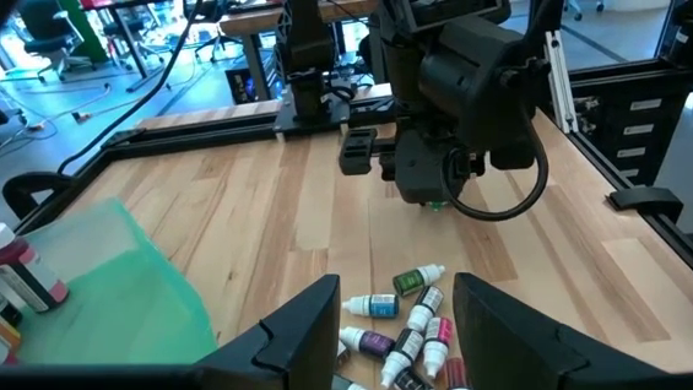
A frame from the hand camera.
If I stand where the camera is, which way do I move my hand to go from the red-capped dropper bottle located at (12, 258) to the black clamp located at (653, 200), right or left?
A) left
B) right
B) right

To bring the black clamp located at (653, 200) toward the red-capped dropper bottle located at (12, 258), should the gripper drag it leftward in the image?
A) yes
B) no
A) yes

